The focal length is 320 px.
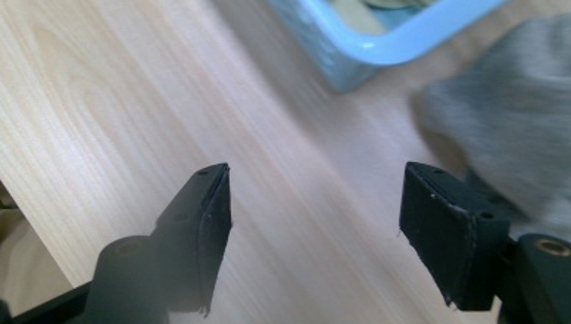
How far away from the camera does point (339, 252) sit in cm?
17.2

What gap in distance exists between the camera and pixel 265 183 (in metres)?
0.177

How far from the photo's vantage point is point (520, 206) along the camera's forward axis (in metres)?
0.152

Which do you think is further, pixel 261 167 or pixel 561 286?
pixel 261 167

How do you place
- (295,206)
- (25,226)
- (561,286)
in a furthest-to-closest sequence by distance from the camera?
(25,226) → (295,206) → (561,286)

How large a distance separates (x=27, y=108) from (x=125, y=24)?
7.9cm

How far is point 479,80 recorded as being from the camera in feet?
0.526

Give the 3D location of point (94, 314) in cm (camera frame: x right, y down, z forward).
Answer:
(-3.1, 2.5, 5.1)

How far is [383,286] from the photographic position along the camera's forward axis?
0.556 feet

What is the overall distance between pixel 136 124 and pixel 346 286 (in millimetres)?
150

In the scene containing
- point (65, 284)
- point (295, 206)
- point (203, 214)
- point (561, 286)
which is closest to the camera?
point (561, 286)

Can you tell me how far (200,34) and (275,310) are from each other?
0.527 ft

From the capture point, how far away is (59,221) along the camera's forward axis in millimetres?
188

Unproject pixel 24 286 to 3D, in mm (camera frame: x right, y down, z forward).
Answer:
(-221, 105, 268)

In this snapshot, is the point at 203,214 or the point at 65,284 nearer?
the point at 203,214

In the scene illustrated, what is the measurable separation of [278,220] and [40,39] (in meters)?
0.179

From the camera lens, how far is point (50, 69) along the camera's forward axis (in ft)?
0.628

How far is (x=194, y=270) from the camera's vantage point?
0.231 feet

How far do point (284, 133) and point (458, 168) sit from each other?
9.5cm

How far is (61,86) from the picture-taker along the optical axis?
0.625 ft

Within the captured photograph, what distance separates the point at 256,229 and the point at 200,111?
7.4 cm

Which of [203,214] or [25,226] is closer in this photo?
[203,214]

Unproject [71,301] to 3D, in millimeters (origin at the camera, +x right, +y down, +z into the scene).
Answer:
(-41, 27, 61)
